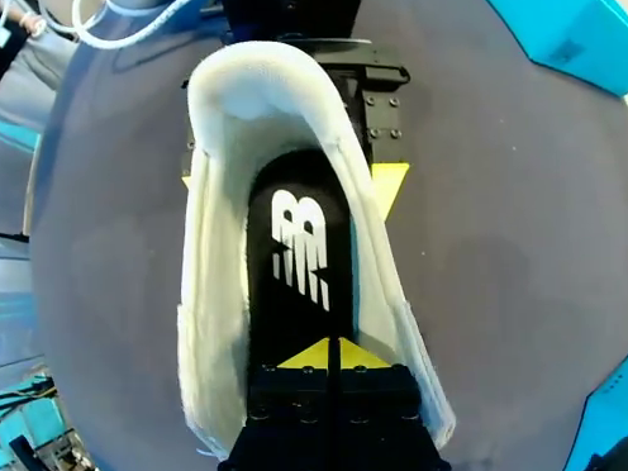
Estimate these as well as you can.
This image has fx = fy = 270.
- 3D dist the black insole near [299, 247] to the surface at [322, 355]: 0.054 metres
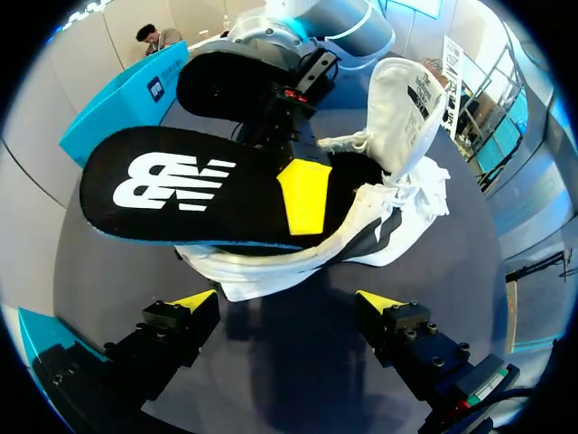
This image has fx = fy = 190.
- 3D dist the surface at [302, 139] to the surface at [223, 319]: 0.175 metres
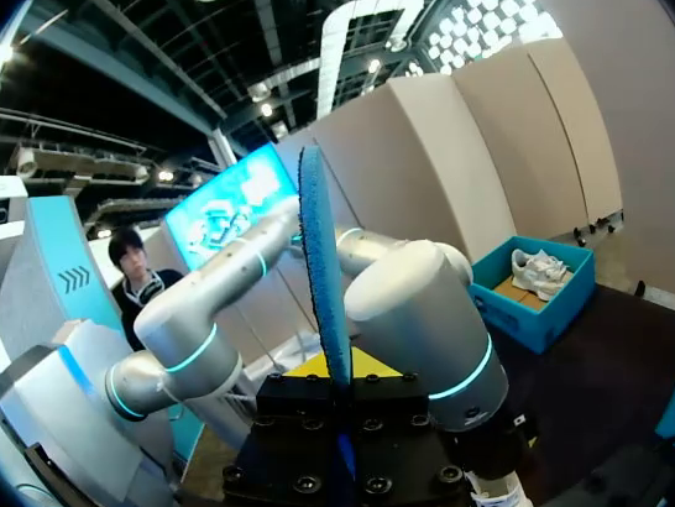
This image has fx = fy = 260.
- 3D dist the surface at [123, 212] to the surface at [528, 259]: 7.625 metres
